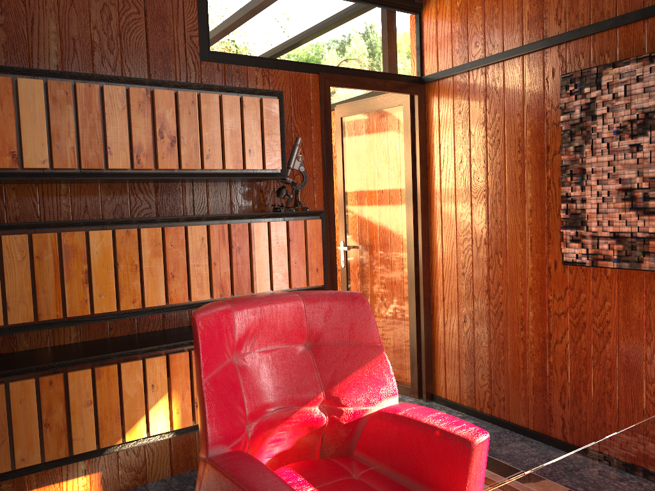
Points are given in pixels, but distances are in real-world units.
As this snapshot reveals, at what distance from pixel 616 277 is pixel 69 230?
7.40 ft

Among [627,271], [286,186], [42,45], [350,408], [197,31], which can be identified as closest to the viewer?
[350,408]

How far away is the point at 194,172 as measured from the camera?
2.34 m

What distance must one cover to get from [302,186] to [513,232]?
1.12 m

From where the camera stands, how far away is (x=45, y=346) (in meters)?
2.32

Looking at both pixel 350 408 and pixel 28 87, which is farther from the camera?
pixel 28 87

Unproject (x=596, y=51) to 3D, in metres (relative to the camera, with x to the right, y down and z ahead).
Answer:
(1.18, -0.85, 2.49)

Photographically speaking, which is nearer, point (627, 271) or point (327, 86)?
point (627, 271)

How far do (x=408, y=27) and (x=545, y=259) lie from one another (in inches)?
62.2

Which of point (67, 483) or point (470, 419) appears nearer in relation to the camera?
point (67, 483)

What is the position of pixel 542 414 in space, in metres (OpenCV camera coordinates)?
(1.08, 0.85, 2.85)

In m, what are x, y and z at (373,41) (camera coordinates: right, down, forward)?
(0.26, -1.15, 3.21)

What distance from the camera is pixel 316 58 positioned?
9.85 feet

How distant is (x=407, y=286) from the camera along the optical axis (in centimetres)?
355

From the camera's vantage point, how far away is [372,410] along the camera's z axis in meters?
1.67

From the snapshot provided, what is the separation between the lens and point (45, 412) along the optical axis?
204cm

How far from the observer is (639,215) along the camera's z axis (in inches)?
91.5

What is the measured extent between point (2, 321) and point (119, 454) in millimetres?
880

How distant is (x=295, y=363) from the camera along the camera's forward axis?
172 cm

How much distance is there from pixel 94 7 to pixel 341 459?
2048 mm

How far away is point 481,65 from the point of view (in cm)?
300

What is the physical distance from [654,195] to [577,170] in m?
0.36

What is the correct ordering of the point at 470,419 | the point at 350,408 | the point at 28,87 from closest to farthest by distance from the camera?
the point at 350,408 → the point at 28,87 → the point at 470,419
